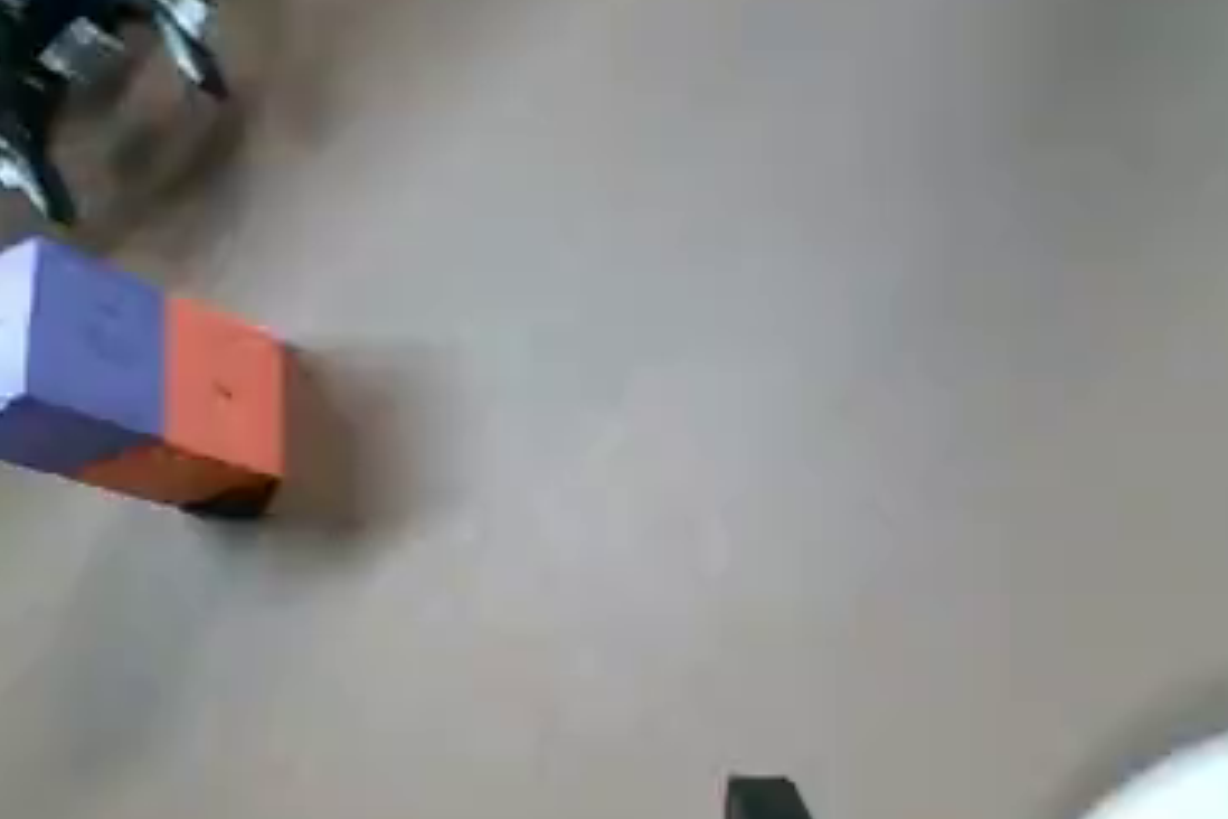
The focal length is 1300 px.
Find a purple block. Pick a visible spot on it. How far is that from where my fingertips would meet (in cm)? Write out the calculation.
Where the fingertips would meet: at (352, 786), depth ≈ 15.6 cm
Purple block: at (41, 374), depth ≈ 42.9 cm
Ahead = object depth − fingertip depth = 42.9 − 15.6 = 27.3 cm
Right of the fingertips ≈ -11.8 cm
Down from the fingertips ≈ -4.0 cm
Total distance = √(ahead² + right² + down²) = √(27.3² + (-11.8)² + (-4.0)²) = 30.0 cm
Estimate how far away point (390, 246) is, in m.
0.511
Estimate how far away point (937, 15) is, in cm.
39.5
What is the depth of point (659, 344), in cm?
42.1
